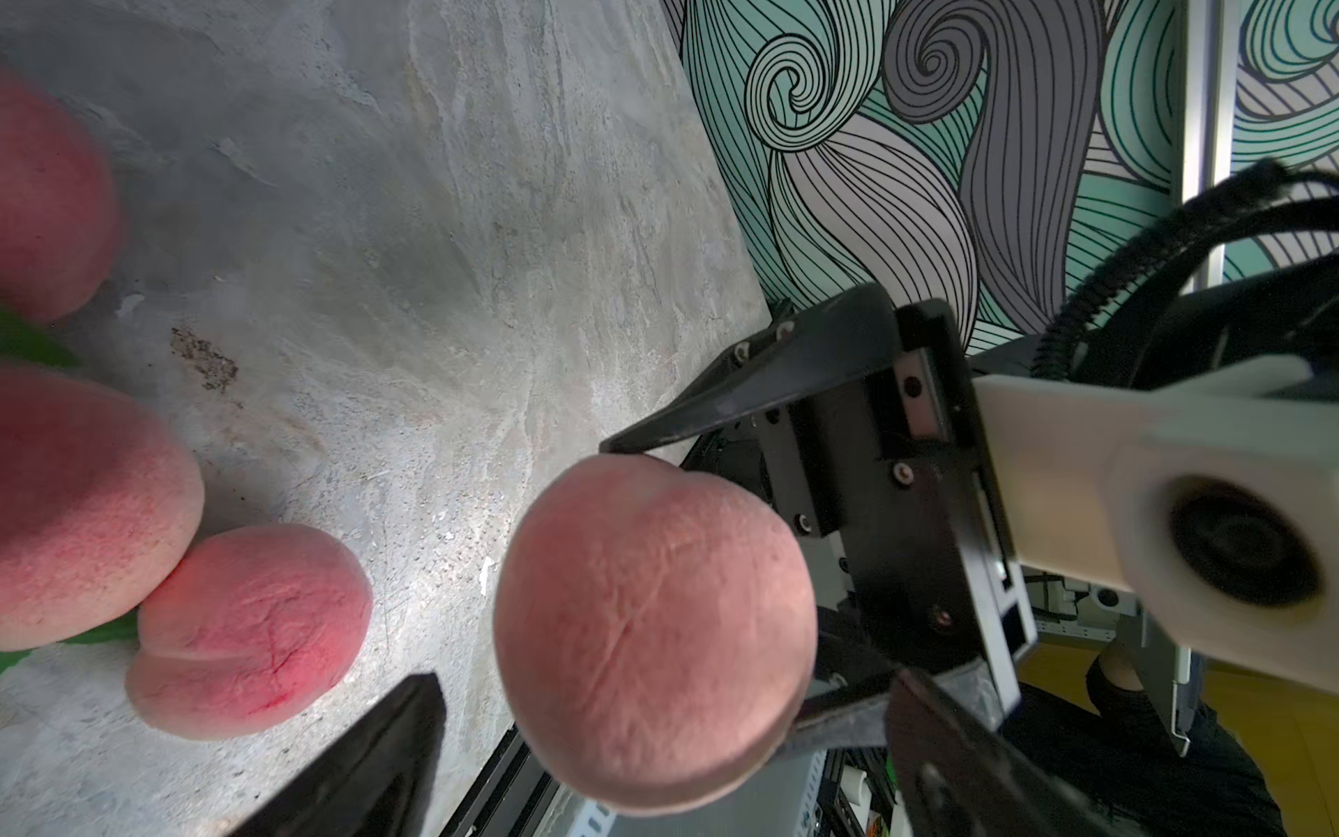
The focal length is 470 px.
Query: For my lab report, what is the width of the peach located at [657, 623] in centimetres? A rough figure will do. Spell it out.
Result: seven centimetres
Query: Report the depth value at the peach located at [657, 623]. [centimetres] A rough figure will do. Spell it out.
Result: nine centimetres
